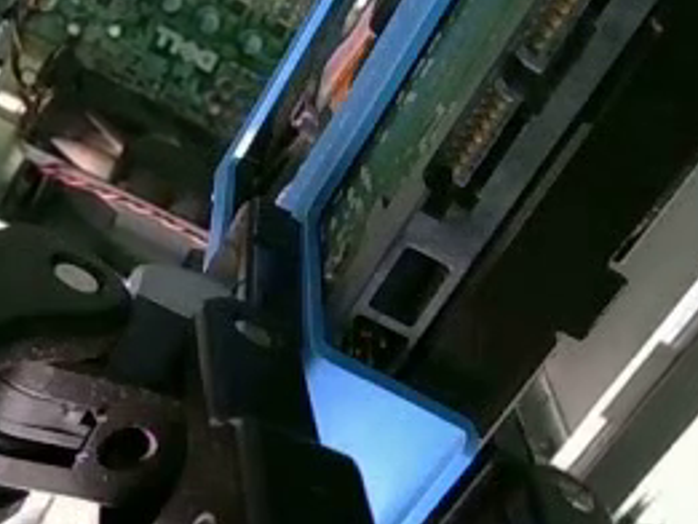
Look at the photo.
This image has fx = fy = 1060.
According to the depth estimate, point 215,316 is 119mm from the camera.
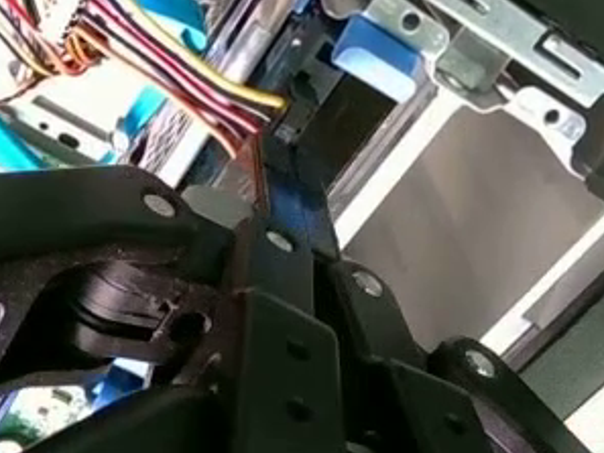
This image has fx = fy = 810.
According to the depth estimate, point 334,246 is 139mm from the camera.
